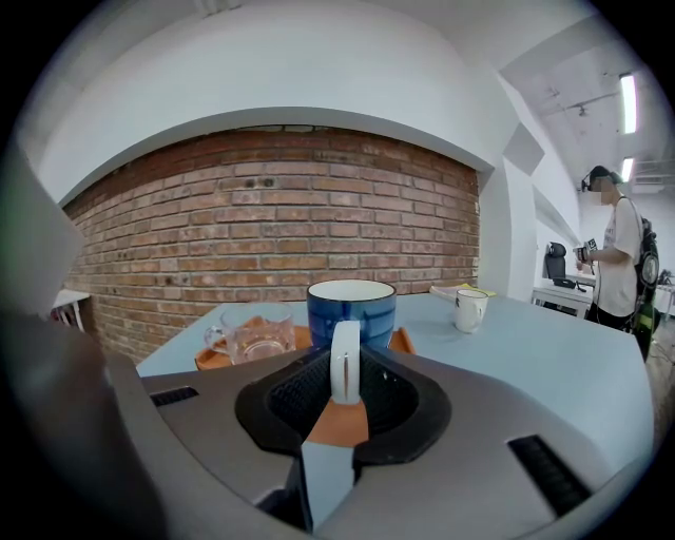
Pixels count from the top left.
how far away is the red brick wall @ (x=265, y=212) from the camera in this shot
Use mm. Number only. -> 512
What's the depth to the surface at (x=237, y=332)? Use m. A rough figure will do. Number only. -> 0.13
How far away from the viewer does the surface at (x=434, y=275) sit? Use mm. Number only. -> 681
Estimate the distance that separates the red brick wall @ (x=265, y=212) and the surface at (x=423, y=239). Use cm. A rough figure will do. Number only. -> 64
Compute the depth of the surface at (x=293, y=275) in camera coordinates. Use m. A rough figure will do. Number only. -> 0.56
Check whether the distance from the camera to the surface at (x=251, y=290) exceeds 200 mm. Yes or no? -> yes
